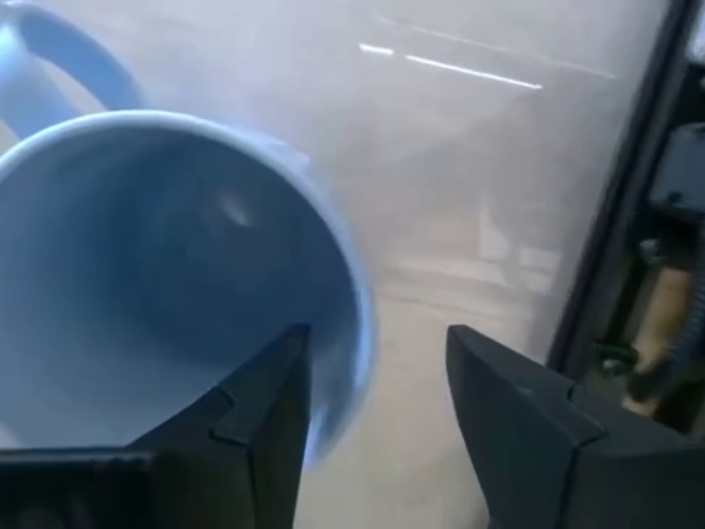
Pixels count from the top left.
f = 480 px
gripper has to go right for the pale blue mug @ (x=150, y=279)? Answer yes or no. No
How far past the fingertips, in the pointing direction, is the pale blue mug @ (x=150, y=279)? About 5.1 centimetres
